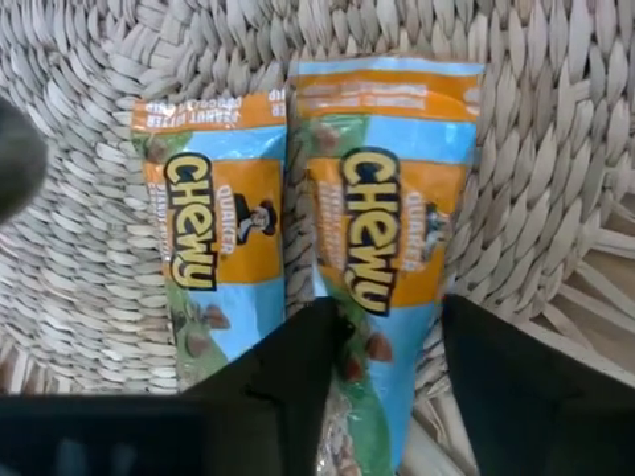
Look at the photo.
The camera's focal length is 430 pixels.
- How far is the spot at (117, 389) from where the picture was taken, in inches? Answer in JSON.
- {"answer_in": 6.2}
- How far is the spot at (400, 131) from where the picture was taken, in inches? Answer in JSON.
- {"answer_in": 3.4}
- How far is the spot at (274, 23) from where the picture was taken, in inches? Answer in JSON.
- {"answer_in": 4.1}
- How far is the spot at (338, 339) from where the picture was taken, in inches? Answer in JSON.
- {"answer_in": 4.0}
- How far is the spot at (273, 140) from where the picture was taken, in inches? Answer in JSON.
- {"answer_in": 4.2}
